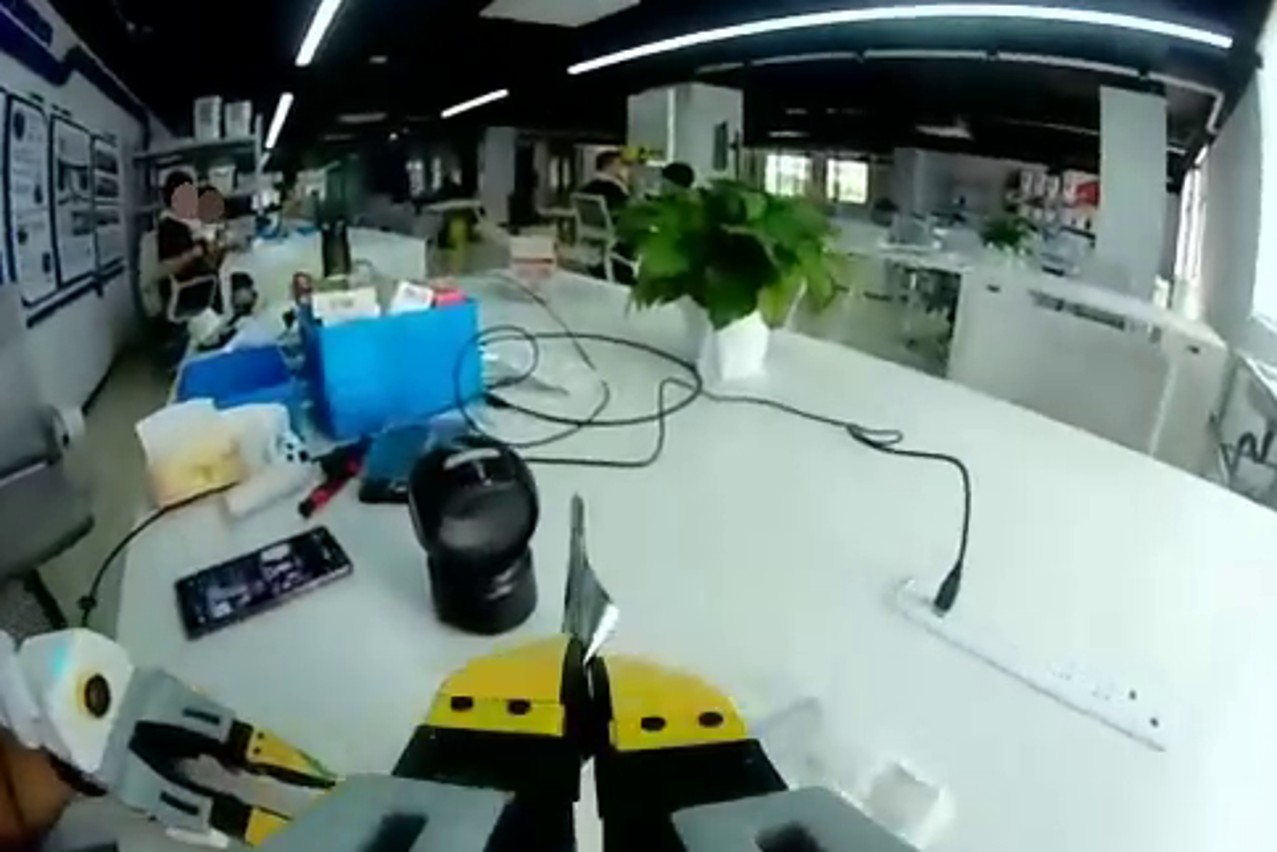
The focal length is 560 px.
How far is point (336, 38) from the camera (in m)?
4.16
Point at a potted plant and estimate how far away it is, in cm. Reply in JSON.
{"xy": [732, 251], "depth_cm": 75.4}
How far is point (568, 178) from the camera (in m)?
5.91
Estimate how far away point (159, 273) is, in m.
2.60
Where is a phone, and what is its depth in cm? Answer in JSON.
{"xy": [246, 584], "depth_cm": 37.2}
